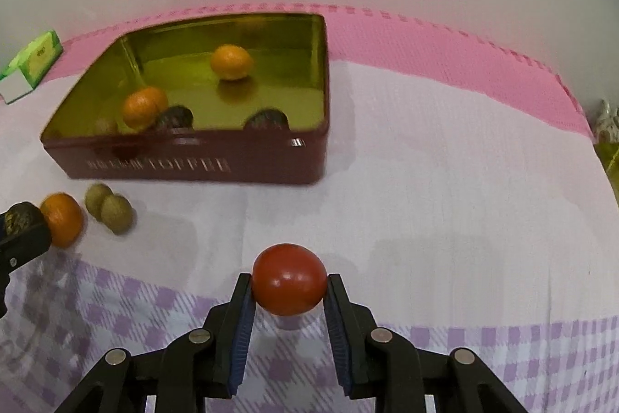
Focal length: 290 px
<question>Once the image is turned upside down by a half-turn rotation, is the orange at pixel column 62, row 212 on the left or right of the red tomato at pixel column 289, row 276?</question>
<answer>right</answer>
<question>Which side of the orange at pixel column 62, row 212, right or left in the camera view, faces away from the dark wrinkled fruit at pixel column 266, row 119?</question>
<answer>left</answer>
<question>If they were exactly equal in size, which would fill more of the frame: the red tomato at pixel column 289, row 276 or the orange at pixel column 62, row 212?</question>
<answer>the red tomato</answer>
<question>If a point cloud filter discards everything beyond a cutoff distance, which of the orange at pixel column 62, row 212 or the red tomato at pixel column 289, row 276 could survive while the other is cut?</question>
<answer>the red tomato</answer>
